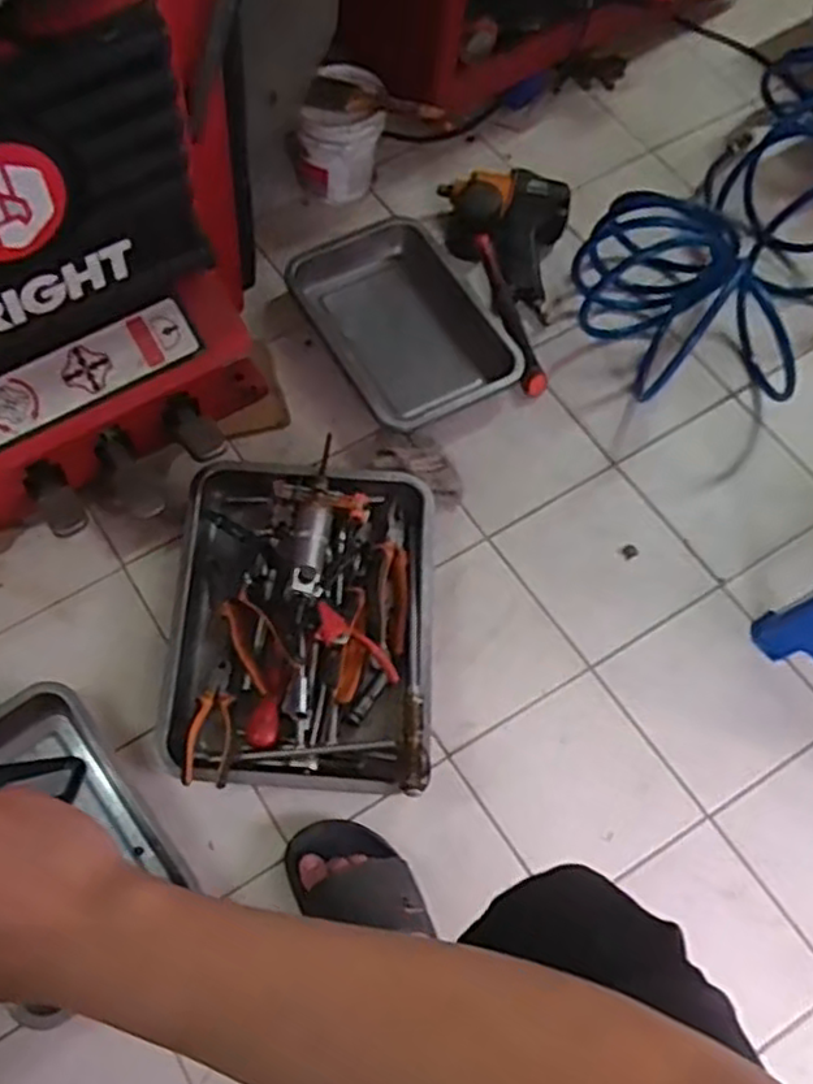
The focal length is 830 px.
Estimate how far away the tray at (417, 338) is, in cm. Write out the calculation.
Opposite edges: (339, 236), (462, 410)
Real size across the line of sight ≈ 28.8 cm
Apparent size = √((462 − 339)² + (410 − 236)²) = 213 px
Distance from the camera = focal length × real size ÷ apparent size = 830 × 28.8 ÷ 213 = 112.2 cm
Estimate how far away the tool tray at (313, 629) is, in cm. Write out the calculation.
Opposite edges: (296, 469), (296, 785)
Real size across the line of sight ≈ 35.9 cm
Apparent size = 785 − 469 = 316 px
Distance from the camera = focal length × real size ÷ apparent size = 830 × 35.9 ÷ 316 = 94.3 cm
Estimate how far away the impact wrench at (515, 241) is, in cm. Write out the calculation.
Opposite edges: (540, 175), (541, 323)
Real size across the line of sight ≈ 20.6 cm
Apparent size = √((541 − 540)² + (323 − 175)²) = 148 px
Distance from the camera = focal length × real size ÷ apparent size = 830 × 20.6 ÷ 148 = 115.5 cm
